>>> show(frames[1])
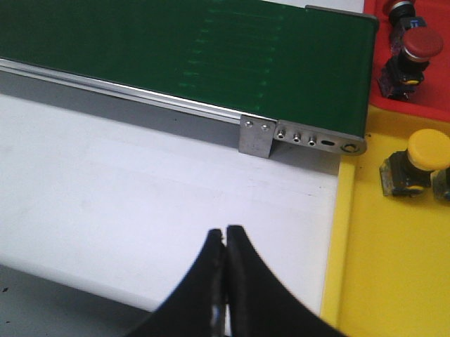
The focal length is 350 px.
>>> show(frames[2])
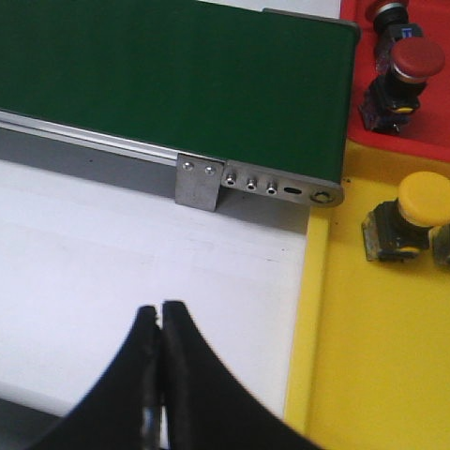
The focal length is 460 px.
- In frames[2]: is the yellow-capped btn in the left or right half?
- Right.
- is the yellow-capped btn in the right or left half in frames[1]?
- Right.
